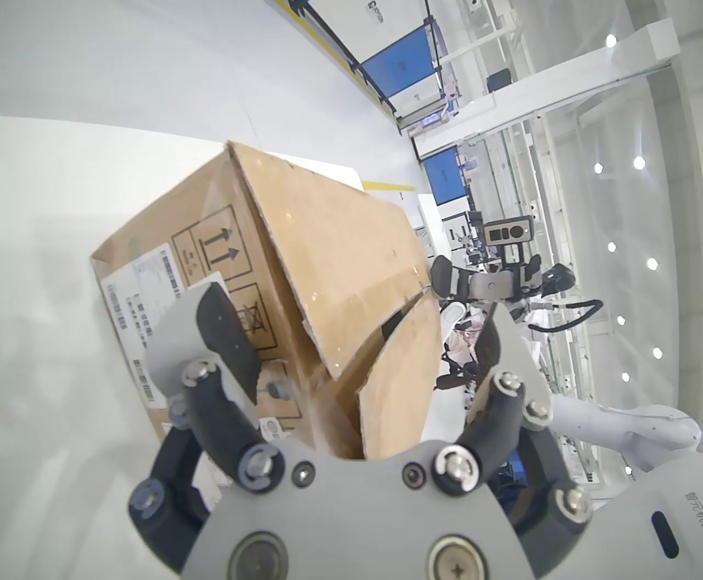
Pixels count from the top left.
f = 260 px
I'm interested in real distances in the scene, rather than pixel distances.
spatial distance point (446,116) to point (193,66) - 5583 mm.
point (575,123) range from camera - 5005 mm.
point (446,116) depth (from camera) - 5321 mm.
